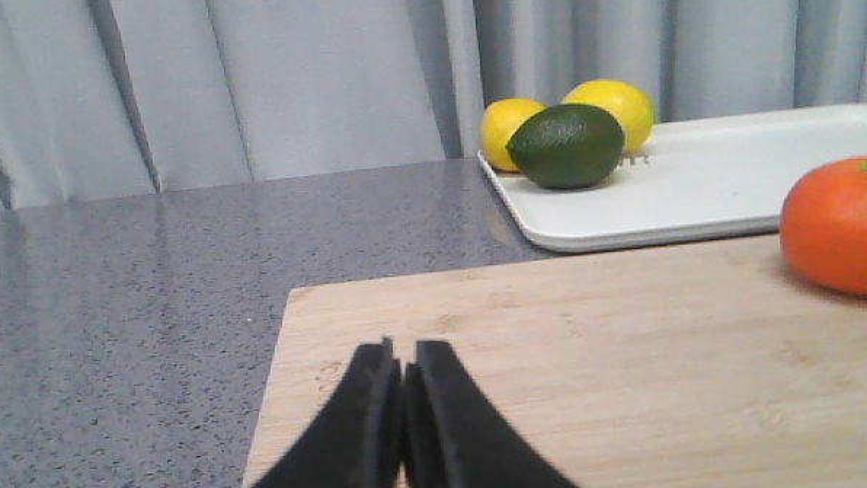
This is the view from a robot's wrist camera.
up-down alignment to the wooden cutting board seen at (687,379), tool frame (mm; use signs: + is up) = -78
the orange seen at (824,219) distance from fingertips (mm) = 272
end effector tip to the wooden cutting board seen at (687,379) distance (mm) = 192
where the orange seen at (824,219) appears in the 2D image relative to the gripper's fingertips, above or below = above
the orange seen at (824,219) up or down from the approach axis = down
